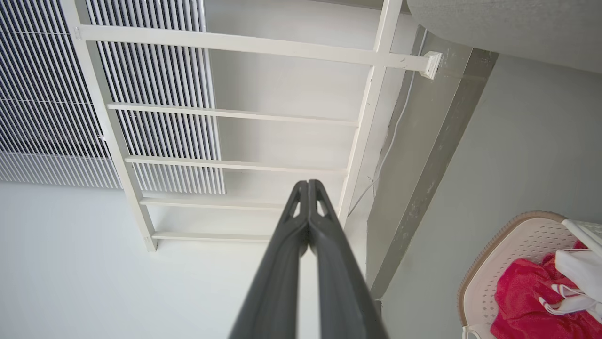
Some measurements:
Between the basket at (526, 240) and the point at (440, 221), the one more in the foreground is the basket at (526, 240).
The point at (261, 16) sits 780 millimetres from the camera.
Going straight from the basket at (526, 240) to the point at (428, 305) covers 497 millimetres.
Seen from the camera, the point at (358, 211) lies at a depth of 1102 millimetres.
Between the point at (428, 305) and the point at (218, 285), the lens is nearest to the point at (428, 305).
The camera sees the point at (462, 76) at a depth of 533 millimetres.
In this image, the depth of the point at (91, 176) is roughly 1039 millimetres.
